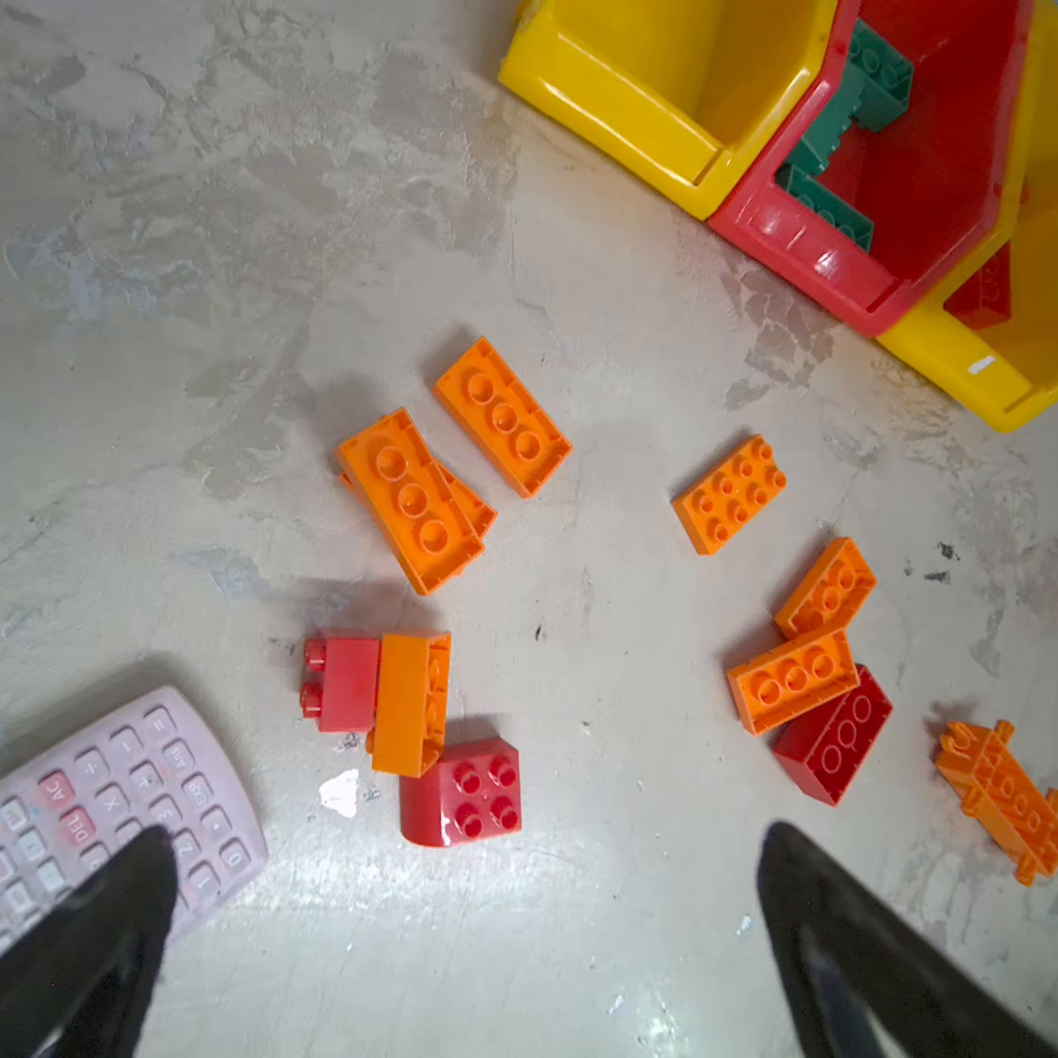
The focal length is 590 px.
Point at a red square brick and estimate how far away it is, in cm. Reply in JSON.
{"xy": [465, 800], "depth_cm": 24.2}
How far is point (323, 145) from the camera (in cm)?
25.7
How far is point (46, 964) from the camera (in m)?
0.07
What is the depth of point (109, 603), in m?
0.22
